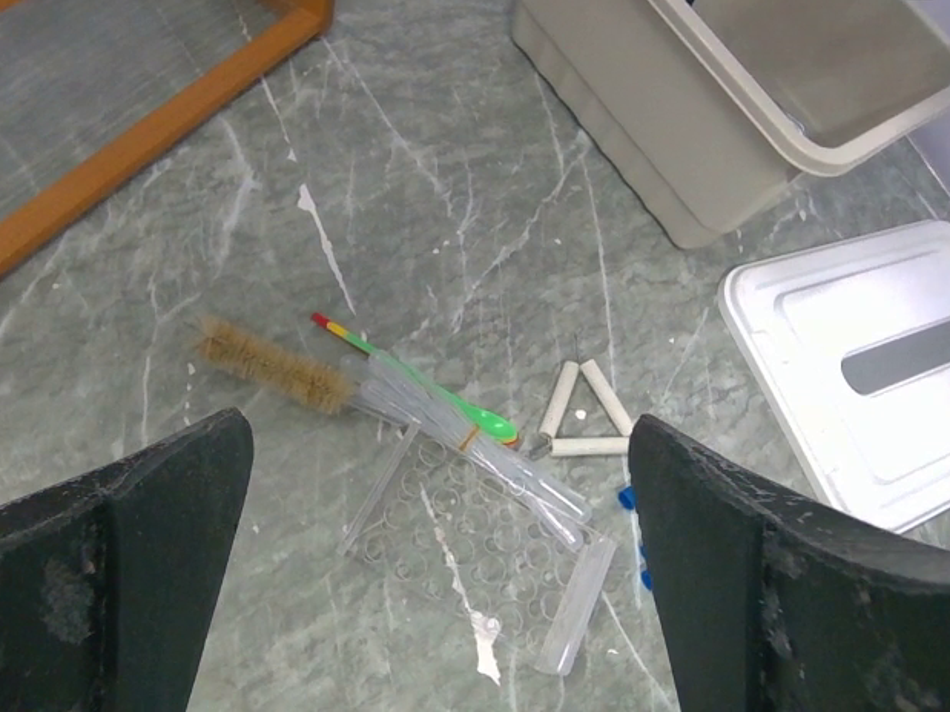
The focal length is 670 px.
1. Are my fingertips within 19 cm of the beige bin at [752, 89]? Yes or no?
no
